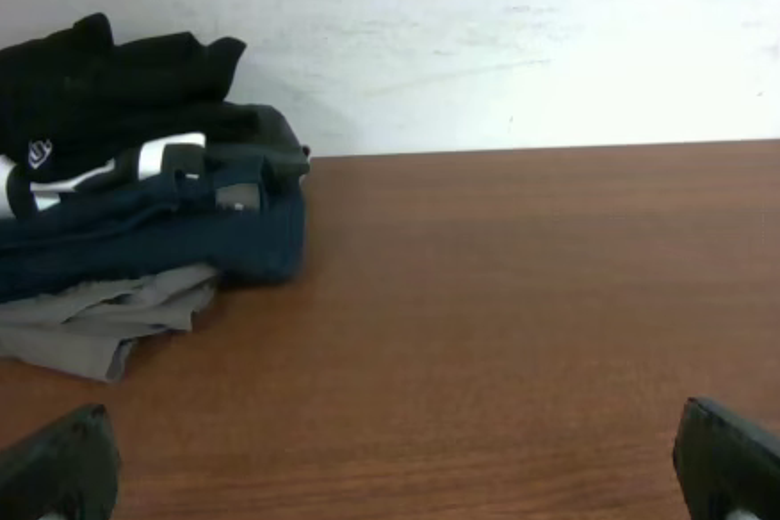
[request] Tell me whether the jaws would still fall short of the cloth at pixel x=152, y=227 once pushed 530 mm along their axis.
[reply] No
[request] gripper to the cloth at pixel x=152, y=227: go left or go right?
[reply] Left
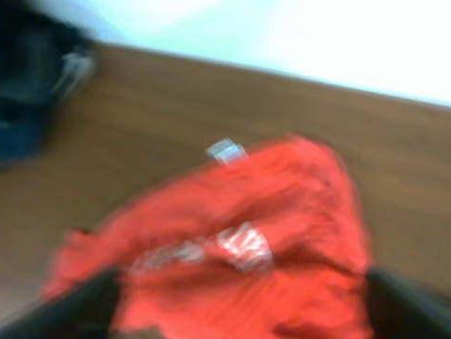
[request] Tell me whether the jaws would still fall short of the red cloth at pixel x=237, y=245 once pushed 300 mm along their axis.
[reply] No
